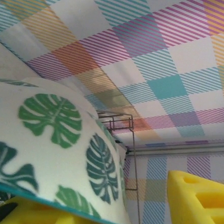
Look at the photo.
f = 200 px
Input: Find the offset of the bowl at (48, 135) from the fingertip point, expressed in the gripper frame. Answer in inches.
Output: 1.1 to the left, then 1.4 up, then 0.6 back
